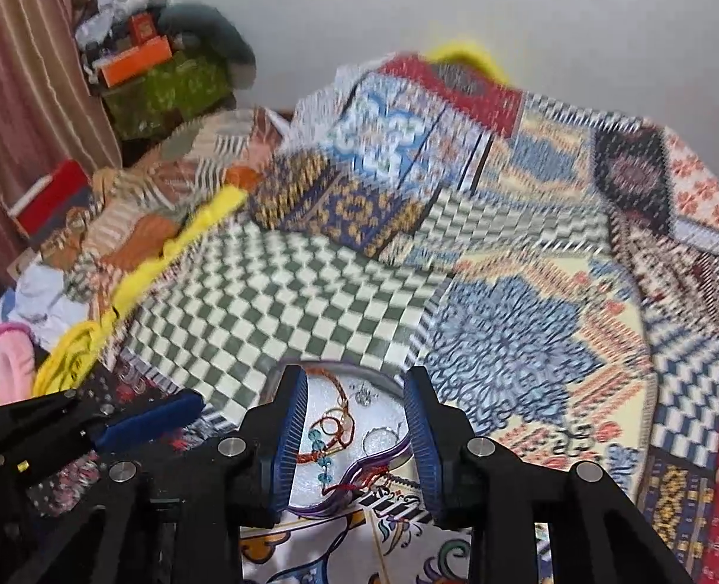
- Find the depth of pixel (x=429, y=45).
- 1.062 meters or so.
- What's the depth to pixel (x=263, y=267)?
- Close to 0.311 meters.
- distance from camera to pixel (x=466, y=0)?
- 0.880 meters, roughly.
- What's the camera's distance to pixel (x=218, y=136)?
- That's 0.874 meters.
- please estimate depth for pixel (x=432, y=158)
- It's roughly 0.435 meters from the lens.
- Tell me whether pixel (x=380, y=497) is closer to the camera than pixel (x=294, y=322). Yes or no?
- Yes.
